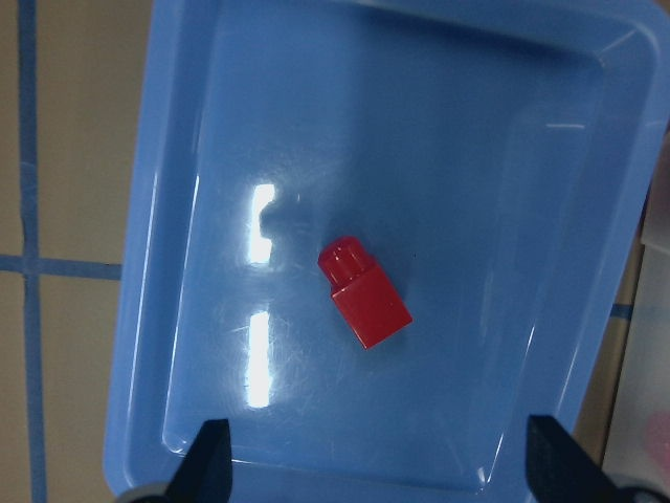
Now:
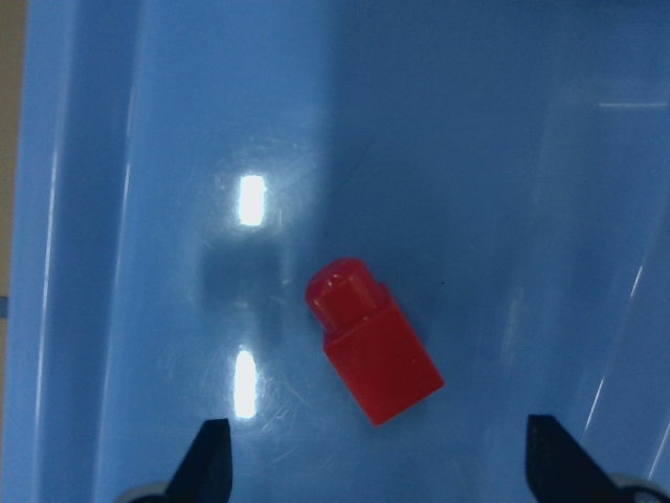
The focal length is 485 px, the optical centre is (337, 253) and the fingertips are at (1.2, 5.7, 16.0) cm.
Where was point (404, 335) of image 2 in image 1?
[385, 287]
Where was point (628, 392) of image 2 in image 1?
[551, 333]
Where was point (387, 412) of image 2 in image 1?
[374, 339]
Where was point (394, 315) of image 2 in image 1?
[378, 274]
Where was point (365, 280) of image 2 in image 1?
[358, 250]
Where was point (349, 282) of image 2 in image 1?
[347, 251]
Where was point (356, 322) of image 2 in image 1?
[352, 278]
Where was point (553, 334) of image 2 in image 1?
[496, 293]
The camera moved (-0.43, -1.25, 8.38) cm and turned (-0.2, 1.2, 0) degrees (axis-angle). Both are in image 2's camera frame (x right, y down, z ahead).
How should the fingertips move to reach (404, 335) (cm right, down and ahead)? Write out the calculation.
In image 1: (385, 287)
Lens distortion: small
With the camera's turn undone = (385, 287) rotated by (0.2, -1.2, 0) degrees = (375, 285)
Shift in y = 285 - 335 = -50 px
Pixels from centre = 285 - 253 = 32 px
Depth = (focal length · move down - pixels from centre · move ahead) / shift = (485 · (-1.25) - 32 · 8.38) / (-50) = (-606.25 - 268.16) / (-50) = -874.41 / (-50) = 17.5 cm
Right of the camera = (x - centre x) · depth / focal length = (404 - 337) · 17.5 / 485 = 2.4 cm
Down from the camera = (y - centre y) · depth / focal length = (335 - 253) · 17.5 / 485 = 3.0 cm
Offset = (right, down, depth) - fingertips = (2.4, 3.0, 17.5) - (1.2, 5.7, 16.0) = (1.2, -2.7, 1.5) cm
If I closed now, would that point be between the fingertips? no
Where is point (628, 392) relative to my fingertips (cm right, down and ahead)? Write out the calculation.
In image 1: (551, 333)
Lens distortion: small
With the camera's turn undone = (551, 333) rotated by (0.2, -1.2, 0) degrees = (539, 331)
Shift in x = 539 - 628 = -89 px
Pixels from centre = 539 - 337 = 202 px
Depth = (focal length · move right - pixels from centre · move ahead) / shift = (485 · (-0.43) - 202 · 8.38) / (-89) = (-208.55 - 1692.76) / (-89) = -1901.31 / (-89) = 21.4 cm
Right of the camera = (x - centre x) · depth / focal length = (628 - 337) · 21.4 / 485 = 12.8 cm
Down from the camera = (y - centre y) · depth / focal length = (392 - 253) · 21.4 / 485 = 6.1 cm
Offset = (right, down, depth) - fingertips = (12.8, 6.1, 21.4) - (1.2, 5.7, 16.0) = (11.6, 0.4, 5.4) cm
If I closed now, would that point be between the fingertips? no
